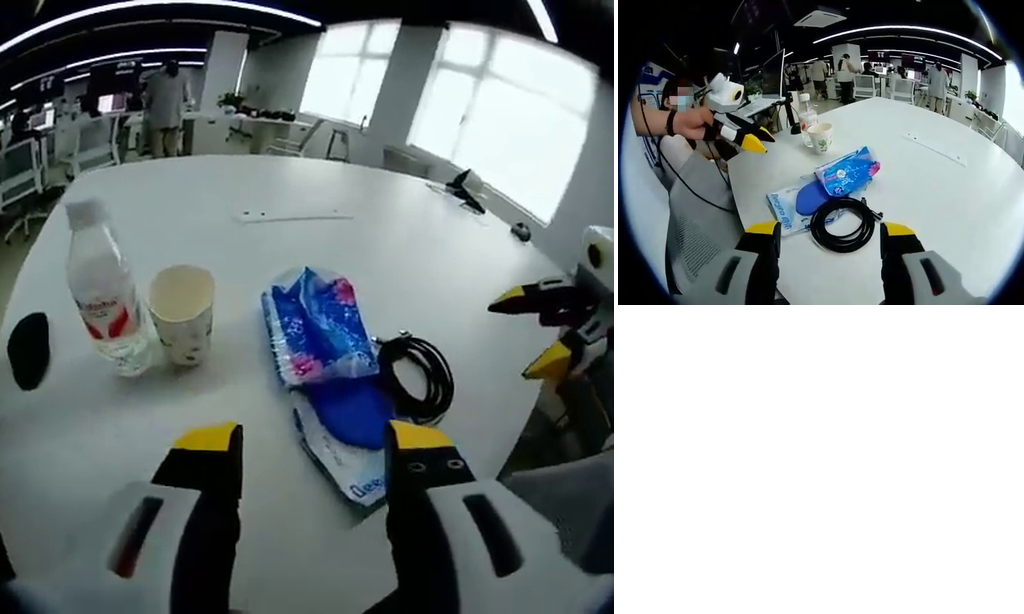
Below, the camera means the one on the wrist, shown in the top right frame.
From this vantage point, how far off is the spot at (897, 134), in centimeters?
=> 47.2cm.
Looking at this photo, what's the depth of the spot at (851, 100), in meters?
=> 3.116m.
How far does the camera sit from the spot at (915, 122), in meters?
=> 0.557m.
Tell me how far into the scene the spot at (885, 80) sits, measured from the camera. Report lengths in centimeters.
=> 275.7cm.
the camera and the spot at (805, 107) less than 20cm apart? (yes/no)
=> No.
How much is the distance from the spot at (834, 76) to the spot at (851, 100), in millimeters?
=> 1076mm.
